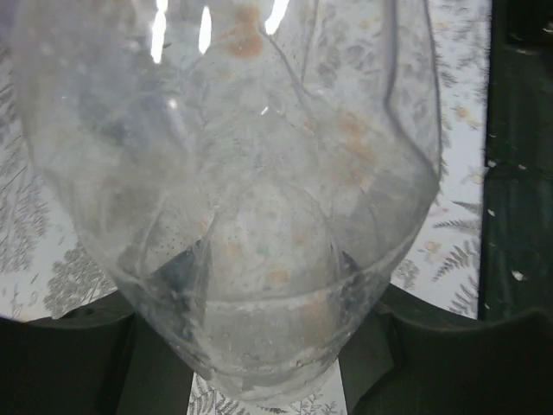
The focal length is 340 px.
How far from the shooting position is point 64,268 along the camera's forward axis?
0.282 meters

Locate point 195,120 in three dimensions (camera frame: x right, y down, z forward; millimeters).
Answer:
(-69, -84, 316)

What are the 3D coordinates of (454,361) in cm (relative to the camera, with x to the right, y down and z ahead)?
(2.7, 2.2, 4.8)

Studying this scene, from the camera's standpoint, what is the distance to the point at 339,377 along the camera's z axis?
0.808 feet

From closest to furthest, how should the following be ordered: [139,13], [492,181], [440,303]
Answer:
[440,303], [492,181], [139,13]

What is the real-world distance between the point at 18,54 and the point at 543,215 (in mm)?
517

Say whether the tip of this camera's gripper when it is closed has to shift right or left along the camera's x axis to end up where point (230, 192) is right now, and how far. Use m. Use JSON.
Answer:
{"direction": "left", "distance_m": 0.033}

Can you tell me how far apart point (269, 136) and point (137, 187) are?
0.418 ft

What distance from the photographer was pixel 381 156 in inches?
12.58

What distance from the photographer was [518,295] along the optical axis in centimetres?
25.7

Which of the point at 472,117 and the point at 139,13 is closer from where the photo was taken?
the point at 472,117

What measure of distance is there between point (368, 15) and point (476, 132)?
0.157 meters

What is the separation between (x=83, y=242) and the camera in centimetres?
29.0

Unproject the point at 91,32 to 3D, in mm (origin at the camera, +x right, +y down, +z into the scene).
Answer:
(-180, -180, 338)

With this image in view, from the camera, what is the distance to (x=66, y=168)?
1.025 ft

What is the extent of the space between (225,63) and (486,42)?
251mm

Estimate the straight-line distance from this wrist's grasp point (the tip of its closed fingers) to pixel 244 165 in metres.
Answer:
0.168

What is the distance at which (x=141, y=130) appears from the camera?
0.316 m

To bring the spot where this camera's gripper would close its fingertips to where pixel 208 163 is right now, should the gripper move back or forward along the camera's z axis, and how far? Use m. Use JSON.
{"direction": "forward", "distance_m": 0.157}

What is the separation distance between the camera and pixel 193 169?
30.5 cm

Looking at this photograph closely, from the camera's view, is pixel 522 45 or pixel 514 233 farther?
pixel 522 45

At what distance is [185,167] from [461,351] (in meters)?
0.286

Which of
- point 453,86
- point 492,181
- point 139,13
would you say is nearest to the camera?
point 492,181

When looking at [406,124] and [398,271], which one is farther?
[406,124]

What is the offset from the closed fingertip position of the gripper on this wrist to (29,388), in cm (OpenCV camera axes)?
(-3.1, 0.6, -10.4)

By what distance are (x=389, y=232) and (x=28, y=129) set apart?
0.355 m

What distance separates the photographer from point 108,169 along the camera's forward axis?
0.310 metres
